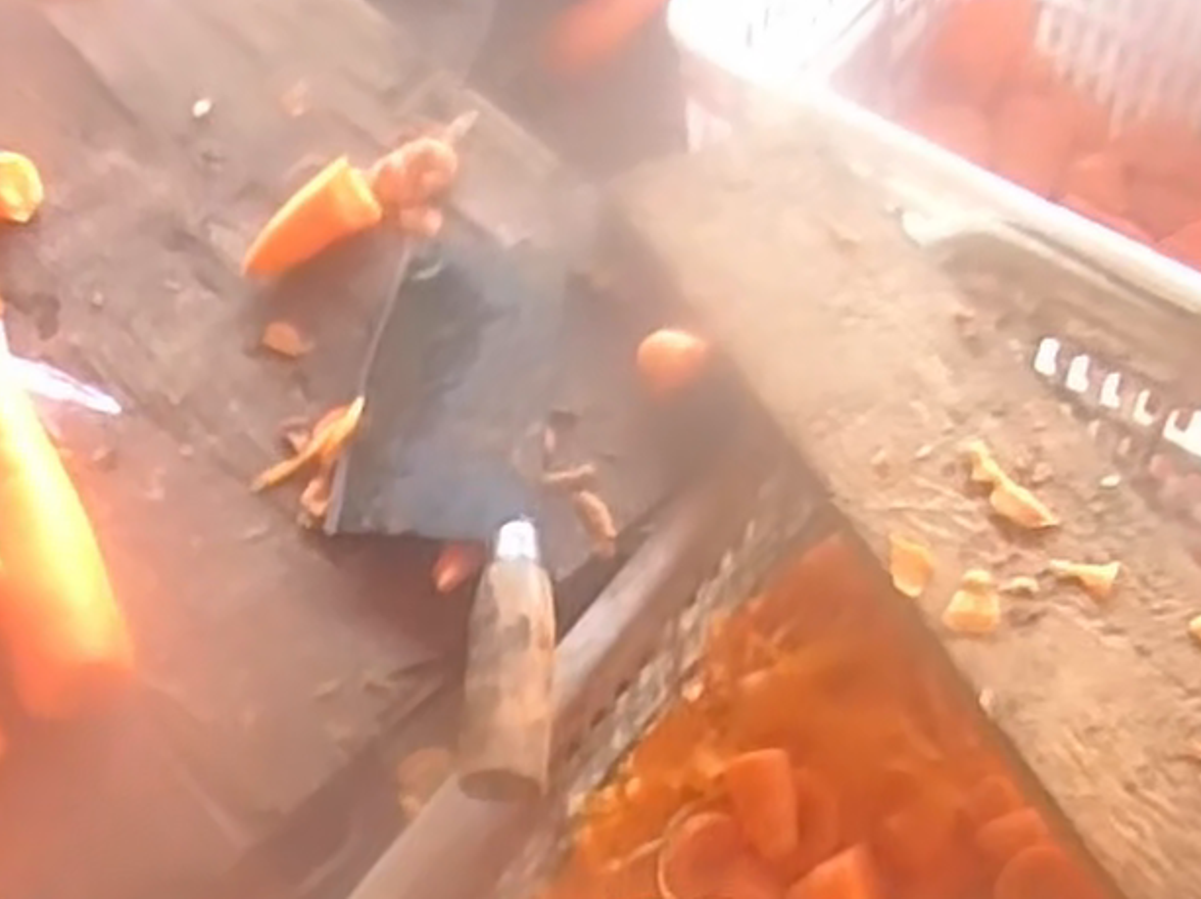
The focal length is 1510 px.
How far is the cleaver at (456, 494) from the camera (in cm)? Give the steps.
Edges: (494, 252), (480, 799)
Physical size ≈ 20.8 cm
Size in the image = sqrt((494 - 480)^2 + (799 - 252)^2) = 547 px
Distance from the camera = focal length * physical size / size in the image = 1510 * 20.8 / 547 = 57.4 cm
